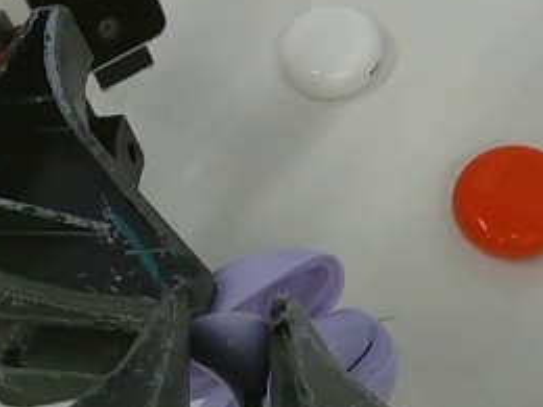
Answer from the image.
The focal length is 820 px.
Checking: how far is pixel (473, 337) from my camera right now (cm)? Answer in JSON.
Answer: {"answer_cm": 32.5}
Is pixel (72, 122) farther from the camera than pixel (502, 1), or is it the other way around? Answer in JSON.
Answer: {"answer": "pixel (502, 1)"}
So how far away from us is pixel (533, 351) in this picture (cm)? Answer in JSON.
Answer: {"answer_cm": 31.7}
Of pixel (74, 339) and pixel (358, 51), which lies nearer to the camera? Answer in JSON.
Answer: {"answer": "pixel (74, 339)"}
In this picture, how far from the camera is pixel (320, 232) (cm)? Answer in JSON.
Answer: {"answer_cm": 35.9}
